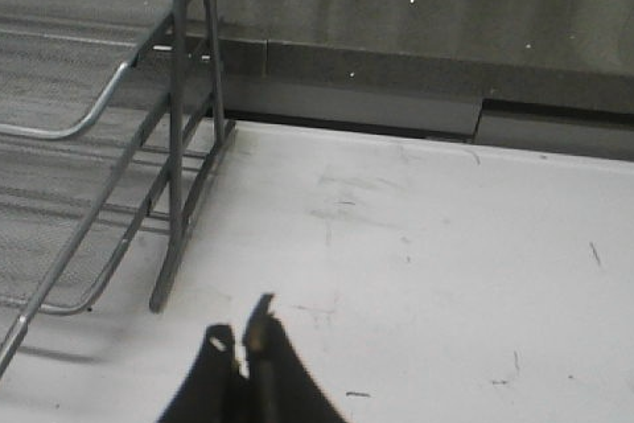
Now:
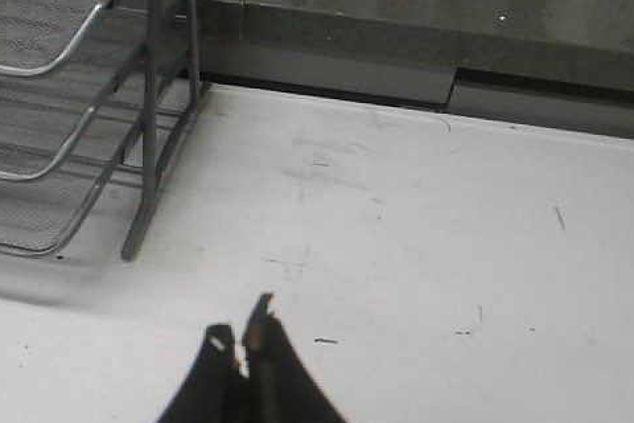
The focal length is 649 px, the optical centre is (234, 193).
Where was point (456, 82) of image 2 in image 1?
[483, 112]
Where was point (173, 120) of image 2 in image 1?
[199, 162]
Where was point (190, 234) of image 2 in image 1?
[218, 281]
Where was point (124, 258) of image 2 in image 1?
[153, 310]
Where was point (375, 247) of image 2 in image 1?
[406, 291]
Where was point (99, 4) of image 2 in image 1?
[124, 63]
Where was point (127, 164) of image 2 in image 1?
[154, 212]
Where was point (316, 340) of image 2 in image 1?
[348, 393]
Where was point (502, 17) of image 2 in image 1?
[528, 45]
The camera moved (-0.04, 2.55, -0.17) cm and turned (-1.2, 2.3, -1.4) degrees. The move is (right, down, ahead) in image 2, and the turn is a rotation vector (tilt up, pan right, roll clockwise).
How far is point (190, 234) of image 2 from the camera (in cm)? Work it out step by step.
Same point in image 1: (218, 281)
Lens distortion: small
With the camera's turn undone = (218, 281) rotated by (1.2, -2.3, 1.4) degrees = (190, 267)
Shift in y = 267 - 234 = 33 px
Pixels from centre = 267 - 193 = 74 px
Depth = (focal length * move down - pixels from centre * move ahead) / shift = (649 * 2.55 - 74 * (-0.17)) / 33 = (1654.95 - (-12.58)) / 33 = 1667.53 / 33 = 50.5 cm
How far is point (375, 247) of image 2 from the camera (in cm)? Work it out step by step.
Same point in image 1: (406, 291)
Lens distortion: small
With the camera's turn undone = (406, 291) rotated by (1.2, -2.3, 1.4) degrees = (376, 280)
Shift in y = 280 - 247 = 33 px
Pixels from centre = 280 - 193 = 87 px
Depth = (focal length * move down - pixels from centre * move ahead) / shift = (649 * 2.55 - 87 * (-0.17)) / 33 = (1654.95 - (-14.79)) / 33 = 1669.74 / 33 = 50.6 cm
